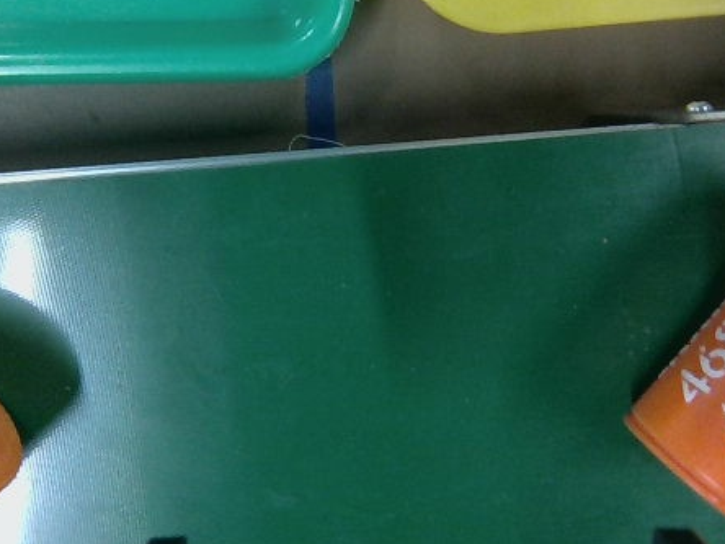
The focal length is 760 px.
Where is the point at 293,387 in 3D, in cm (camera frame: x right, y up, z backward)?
(-2.0, -3.4, -22.3)

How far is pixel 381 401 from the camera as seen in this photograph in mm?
225

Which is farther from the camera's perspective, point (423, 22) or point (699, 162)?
point (423, 22)

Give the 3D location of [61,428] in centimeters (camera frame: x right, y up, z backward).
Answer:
(-8.8, -4.6, -22.2)

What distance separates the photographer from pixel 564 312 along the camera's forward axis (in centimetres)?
22.2

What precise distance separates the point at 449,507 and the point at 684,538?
0.342 feet

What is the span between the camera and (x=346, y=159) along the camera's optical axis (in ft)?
0.69

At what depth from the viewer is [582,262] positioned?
0.22m

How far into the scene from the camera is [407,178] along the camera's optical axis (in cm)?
21.1

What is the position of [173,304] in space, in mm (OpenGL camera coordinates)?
(-54, -9, -216)

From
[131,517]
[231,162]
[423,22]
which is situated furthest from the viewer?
[423,22]

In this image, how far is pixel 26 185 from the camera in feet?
0.68

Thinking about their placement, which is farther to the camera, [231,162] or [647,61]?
[647,61]

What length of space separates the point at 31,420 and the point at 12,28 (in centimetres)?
13.3

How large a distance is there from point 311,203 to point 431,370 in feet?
0.20

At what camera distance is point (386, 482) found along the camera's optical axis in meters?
0.23

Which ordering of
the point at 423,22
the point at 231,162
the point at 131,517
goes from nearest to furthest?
the point at 231,162 → the point at 131,517 → the point at 423,22

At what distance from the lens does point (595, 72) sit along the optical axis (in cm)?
27.6

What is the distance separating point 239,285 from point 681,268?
0.13m

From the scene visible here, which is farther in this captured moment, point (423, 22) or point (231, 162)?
point (423, 22)

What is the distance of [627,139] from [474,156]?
0.04 m

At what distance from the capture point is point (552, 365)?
0.23m
